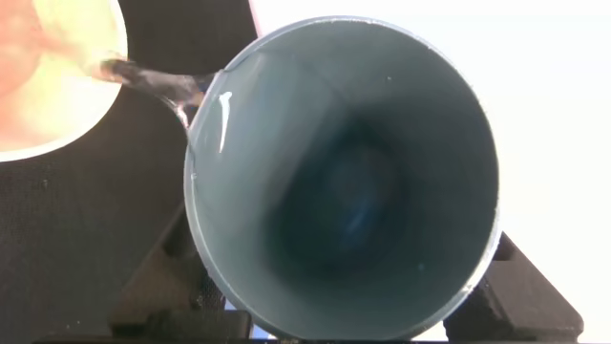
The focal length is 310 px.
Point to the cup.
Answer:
[345,182]

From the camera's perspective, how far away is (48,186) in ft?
0.66

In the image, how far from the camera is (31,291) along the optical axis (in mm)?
212

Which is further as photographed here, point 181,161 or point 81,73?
point 181,161

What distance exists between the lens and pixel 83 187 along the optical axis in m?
0.22

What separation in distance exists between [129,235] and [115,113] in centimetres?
10.6

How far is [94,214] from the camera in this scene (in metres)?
0.23

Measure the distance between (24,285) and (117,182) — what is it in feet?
0.29

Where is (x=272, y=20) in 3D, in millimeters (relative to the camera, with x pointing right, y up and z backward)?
(-34, 171, -341)

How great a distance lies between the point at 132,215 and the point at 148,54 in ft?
0.43

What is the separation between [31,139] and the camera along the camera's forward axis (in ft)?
0.36

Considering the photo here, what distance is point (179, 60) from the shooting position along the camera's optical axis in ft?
0.85

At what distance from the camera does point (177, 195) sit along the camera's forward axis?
300 millimetres

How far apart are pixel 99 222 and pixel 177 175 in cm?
7.6

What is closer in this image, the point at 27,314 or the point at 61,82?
the point at 61,82

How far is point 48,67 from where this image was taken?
13.8 cm

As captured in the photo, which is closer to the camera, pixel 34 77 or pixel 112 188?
pixel 34 77

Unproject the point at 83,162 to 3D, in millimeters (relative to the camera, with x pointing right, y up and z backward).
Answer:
(-154, 9, -215)
